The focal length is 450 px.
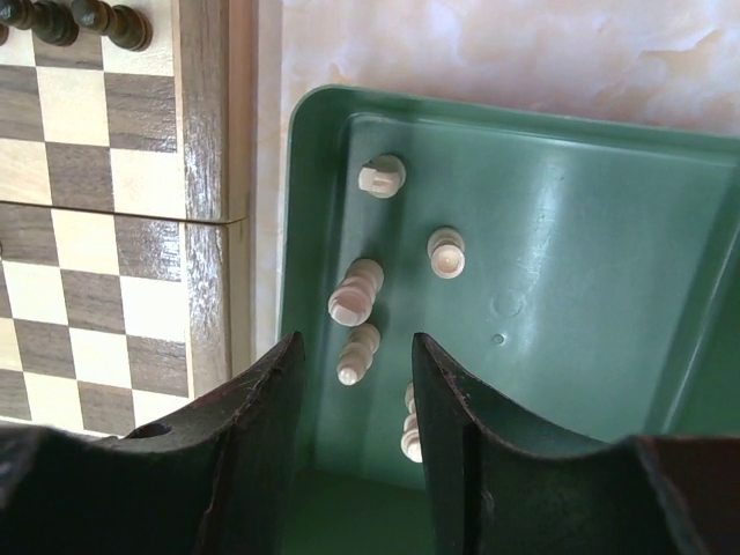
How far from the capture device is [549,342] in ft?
0.700

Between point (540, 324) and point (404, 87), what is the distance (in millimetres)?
123

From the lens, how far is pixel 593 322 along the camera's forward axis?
208 mm

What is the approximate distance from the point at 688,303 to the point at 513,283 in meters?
0.077

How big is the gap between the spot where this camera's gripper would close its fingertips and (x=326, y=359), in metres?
0.087

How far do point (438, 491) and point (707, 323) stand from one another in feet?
0.563

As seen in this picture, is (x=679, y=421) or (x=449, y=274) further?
(x=679, y=421)

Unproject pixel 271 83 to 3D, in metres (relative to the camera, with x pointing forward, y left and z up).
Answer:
(0.198, 0.043, 0.087)

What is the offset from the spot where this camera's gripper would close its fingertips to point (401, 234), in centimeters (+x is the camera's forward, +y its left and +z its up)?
(6.0, -1.8, 4.2)

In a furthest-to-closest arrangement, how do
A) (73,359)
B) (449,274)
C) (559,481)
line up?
(73,359) > (449,274) > (559,481)

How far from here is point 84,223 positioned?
20.2 centimetres

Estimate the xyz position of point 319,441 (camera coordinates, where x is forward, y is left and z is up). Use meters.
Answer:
(0.246, 0.027, -0.087)

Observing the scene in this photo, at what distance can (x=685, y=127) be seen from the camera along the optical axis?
18.1cm

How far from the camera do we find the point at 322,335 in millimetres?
227

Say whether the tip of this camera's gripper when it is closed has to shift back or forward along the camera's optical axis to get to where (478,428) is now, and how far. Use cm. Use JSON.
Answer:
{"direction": "back", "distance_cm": 7.4}

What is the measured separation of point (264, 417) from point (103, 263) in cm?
16.4

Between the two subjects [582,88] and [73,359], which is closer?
[582,88]

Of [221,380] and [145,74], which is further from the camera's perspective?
[221,380]

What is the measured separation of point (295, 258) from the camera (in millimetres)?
170

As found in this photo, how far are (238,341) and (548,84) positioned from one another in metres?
0.178

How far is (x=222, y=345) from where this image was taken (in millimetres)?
211

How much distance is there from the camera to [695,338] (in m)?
0.202

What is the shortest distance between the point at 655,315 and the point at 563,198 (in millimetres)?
69

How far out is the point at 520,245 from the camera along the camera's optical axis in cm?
20.3

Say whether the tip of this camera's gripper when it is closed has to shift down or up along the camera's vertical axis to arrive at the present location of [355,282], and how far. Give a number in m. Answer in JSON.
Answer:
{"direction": "up", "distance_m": 0.020}

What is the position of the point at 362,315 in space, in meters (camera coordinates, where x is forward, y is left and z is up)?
(0.168, 0.003, -0.013)

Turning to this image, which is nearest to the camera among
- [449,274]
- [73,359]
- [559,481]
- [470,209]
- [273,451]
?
[559,481]
